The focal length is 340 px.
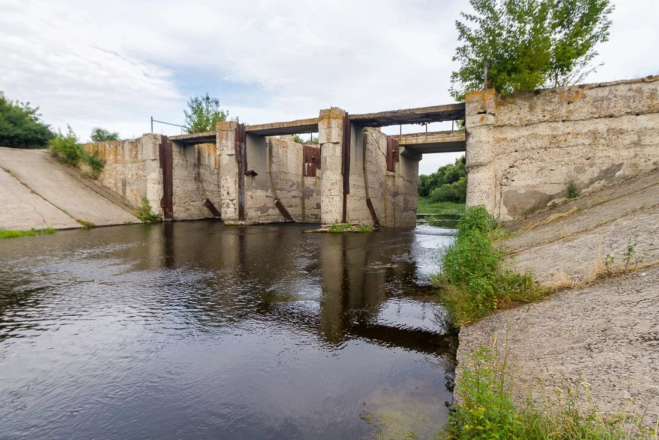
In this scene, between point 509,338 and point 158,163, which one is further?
point 158,163

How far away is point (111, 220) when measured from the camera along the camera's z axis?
16.5 metres

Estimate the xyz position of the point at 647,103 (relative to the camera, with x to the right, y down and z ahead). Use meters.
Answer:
(7.64, -2.80, 8.08)

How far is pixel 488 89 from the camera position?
9.60 meters

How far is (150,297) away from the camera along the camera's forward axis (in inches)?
210

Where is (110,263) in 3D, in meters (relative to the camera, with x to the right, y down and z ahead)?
(-5.06, 0.99, 7.78)

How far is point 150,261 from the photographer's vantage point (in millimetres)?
8082

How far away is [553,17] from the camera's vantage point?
32.7 feet

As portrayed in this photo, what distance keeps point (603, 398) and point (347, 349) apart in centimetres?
221

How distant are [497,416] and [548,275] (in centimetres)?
307

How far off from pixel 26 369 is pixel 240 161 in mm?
14052

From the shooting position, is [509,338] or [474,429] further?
[509,338]

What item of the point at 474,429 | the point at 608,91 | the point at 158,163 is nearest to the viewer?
the point at 474,429

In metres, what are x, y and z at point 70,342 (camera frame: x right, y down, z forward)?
(-2.89, 1.36, 3.77)

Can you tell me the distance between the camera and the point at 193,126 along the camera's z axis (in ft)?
104

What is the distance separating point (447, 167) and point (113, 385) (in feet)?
165

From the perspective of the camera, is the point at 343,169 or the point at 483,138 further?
the point at 343,169

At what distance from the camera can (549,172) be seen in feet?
29.9

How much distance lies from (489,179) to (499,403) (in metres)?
8.90

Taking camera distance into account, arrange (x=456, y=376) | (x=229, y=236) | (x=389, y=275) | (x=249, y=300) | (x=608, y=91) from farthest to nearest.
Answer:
(x=229, y=236), (x=608, y=91), (x=389, y=275), (x=249, y=300), (x=456, y=376)

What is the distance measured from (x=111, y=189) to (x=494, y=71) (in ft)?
66.4

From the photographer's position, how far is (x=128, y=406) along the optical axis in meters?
2.69

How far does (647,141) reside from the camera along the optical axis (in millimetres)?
8107
